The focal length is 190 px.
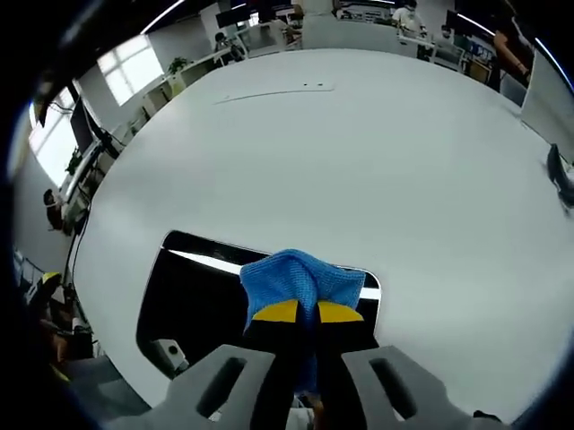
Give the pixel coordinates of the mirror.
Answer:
(202, 300)

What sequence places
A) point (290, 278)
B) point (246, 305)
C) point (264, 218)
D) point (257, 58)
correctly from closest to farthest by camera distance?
point (290, 278) → point (246, 305) → point (264, 218) → point (257, 58)

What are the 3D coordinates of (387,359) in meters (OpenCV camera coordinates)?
(0.034, 0.052, 0.049)

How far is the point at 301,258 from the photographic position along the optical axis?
4.35 inches

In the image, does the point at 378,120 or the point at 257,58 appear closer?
the point at 378,120

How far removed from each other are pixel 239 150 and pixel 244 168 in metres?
0.041

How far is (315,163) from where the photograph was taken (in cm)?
20.4

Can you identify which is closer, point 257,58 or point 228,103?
point 228,103

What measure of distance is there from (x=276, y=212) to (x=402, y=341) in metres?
0.159

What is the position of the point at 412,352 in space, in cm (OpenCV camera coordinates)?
(8.9, 10.4, 9.7)

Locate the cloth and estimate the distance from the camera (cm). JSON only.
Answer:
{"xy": [300, 279], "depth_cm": 10.8}

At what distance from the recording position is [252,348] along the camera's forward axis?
0.059m

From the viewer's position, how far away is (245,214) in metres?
0.183

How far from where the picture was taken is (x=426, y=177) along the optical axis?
0.569 feet

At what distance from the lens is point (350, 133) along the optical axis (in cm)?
22.5

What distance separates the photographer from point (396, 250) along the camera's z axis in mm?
142

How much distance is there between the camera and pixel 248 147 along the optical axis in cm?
23.9

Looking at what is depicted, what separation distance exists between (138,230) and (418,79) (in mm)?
715

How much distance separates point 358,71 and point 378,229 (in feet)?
1.502
